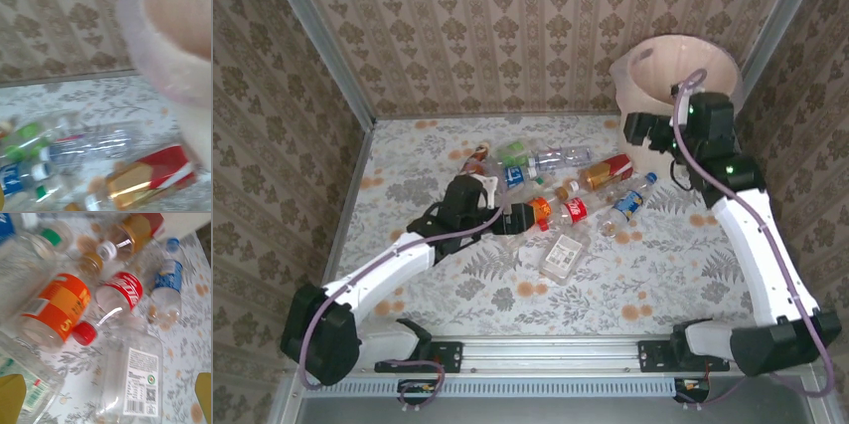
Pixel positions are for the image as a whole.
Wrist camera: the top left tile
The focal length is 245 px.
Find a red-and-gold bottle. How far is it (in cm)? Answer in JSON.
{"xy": [150, 178], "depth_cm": 37.8}
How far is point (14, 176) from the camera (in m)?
0.45
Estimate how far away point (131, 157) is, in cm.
47.5
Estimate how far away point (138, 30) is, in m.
0.24
